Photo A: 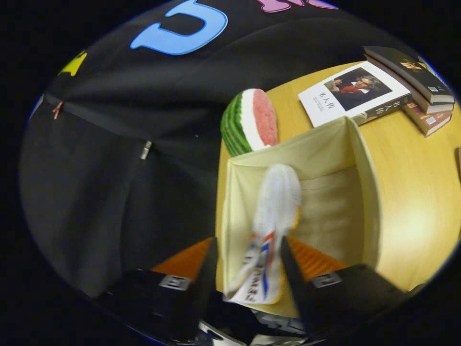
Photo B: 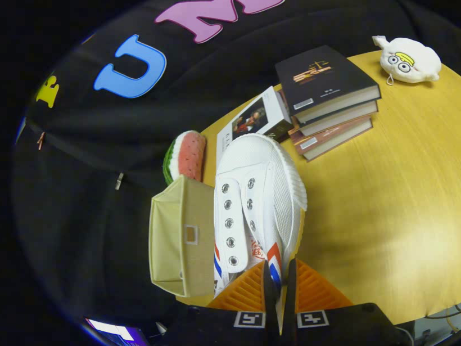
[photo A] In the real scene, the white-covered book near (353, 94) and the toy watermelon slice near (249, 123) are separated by 265 mm, point to point.
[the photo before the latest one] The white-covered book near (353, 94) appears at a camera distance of 225 mm.
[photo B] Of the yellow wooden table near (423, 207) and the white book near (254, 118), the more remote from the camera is the white book.
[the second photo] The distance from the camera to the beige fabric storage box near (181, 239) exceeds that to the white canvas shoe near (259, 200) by 162 mm.
